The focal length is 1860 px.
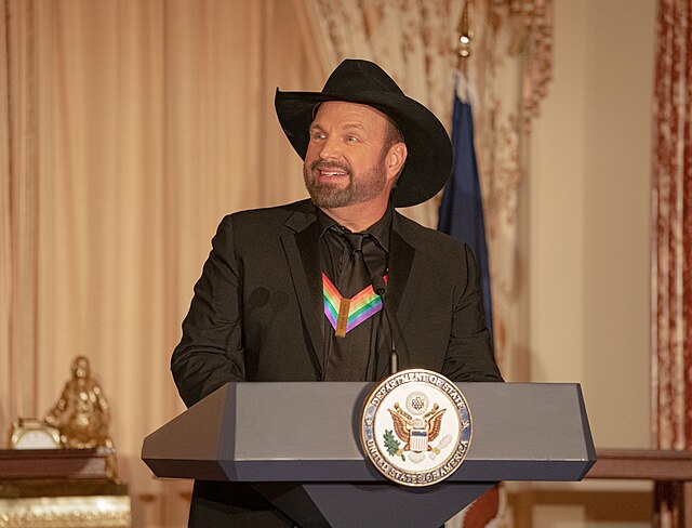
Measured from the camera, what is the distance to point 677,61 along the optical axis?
8.57 meters

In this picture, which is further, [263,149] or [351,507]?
[263,149]

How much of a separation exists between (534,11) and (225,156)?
1581mm

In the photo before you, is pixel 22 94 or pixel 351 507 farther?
pixel 22 94

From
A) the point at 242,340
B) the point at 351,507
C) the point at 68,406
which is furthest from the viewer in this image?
the point at 68,406

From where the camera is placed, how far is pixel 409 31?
8.82m

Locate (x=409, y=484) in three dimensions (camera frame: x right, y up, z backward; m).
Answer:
(0.09, -0.32, -2.69)

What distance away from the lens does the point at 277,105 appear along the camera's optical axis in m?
4.25

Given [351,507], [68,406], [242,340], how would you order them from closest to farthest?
[351,507] → [242,340] → [68,406]

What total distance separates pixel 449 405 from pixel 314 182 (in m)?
1.17

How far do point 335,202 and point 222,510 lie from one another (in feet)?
2.28

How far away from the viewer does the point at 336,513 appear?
9.25 ft

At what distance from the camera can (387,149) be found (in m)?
4.06

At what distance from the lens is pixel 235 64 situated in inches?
344

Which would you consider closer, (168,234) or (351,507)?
(351,507)

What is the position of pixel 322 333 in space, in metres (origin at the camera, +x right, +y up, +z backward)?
(-0.04, -0.13, -3.56)

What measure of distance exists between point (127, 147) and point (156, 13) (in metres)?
0.65

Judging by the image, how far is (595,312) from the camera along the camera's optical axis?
8746mm

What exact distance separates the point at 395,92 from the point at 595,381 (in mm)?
4860

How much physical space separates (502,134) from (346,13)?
93 cm

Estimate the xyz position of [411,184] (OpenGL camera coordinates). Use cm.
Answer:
(16, 19, -441)

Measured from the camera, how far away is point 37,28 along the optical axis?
8.45 meters

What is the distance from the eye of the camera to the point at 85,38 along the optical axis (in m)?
8.58
